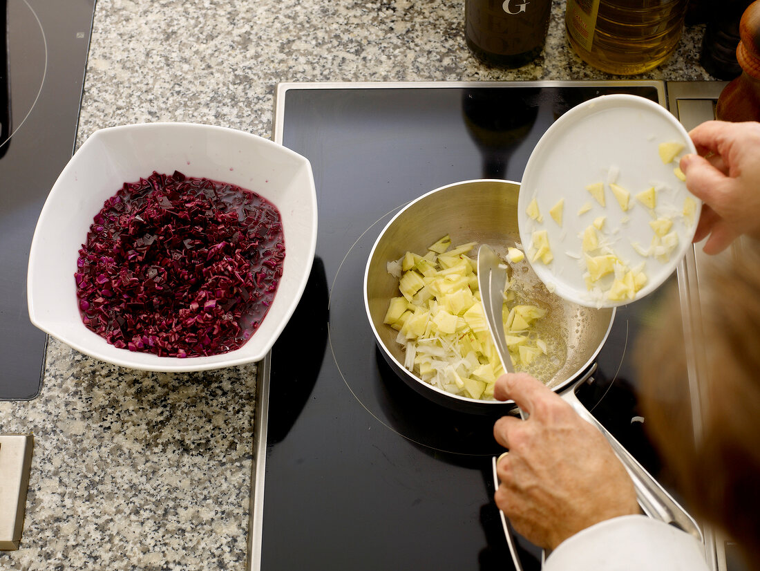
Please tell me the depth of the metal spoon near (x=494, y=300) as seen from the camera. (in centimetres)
68.2

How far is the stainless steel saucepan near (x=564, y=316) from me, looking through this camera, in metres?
0.749

